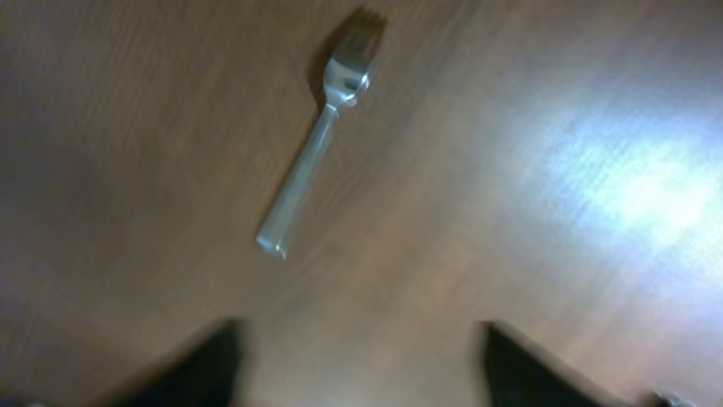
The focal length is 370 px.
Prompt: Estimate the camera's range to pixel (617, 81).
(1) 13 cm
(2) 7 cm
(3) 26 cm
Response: 3

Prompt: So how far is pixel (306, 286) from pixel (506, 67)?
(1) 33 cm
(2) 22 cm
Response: 2

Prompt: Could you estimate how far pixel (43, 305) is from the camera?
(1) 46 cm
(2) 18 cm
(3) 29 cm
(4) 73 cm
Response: 3

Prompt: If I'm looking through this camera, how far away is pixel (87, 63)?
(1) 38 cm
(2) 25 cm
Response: 2

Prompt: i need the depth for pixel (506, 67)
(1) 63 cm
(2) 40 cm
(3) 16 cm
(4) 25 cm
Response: 4

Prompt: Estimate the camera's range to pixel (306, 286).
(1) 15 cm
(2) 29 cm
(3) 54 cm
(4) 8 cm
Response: 2

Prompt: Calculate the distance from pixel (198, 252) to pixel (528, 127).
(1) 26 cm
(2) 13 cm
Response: 1

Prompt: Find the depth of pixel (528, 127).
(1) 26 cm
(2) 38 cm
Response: 1

